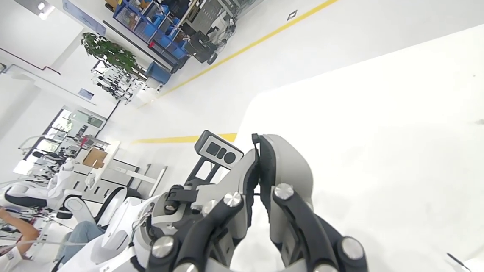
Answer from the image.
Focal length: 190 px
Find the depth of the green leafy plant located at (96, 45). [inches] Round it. 173 in
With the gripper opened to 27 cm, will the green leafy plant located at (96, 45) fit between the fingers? no
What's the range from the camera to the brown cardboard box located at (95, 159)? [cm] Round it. 237 cm
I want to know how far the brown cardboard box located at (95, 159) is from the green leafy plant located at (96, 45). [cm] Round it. 365 cm
